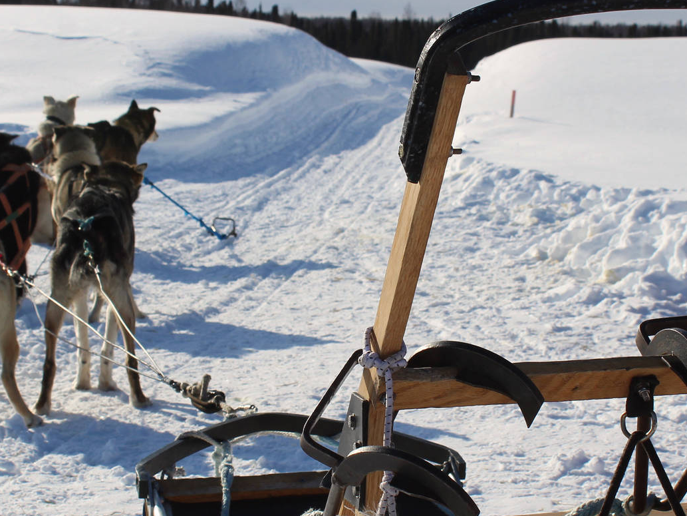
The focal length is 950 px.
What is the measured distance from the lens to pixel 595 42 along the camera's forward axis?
32.7 meters

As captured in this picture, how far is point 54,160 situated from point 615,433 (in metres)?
4.69

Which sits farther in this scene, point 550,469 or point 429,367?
point 550,469

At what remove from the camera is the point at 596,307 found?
665cm

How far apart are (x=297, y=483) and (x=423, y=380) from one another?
1918mm

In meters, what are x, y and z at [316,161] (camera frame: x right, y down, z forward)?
(-0.45, -1.61, 15.99)

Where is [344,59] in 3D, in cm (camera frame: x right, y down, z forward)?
(5, -778, 3759)

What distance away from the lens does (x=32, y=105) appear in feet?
64.2

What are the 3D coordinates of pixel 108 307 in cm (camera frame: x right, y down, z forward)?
(-135, 29, 543)

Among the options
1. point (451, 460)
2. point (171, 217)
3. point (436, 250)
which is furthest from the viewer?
point (171, 217)

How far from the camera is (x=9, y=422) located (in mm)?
4640

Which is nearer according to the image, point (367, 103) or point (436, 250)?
point (436, 250)

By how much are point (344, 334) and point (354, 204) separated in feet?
17.9

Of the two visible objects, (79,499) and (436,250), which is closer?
(79,499)

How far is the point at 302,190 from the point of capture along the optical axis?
521 inches

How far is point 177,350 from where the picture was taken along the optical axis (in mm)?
5955

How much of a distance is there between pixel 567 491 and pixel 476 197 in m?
7.24

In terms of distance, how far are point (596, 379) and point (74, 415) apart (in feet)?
12.9

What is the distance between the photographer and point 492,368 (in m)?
1.29

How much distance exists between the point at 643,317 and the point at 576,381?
17.1 feet

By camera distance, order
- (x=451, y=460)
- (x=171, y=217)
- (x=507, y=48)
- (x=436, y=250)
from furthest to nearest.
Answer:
(x=507, y=48)
(x=171, y=217)
(x=436, y=250)
(x=451, y=460)

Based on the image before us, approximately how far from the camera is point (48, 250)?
9.38m

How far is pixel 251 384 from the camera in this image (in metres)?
5.24
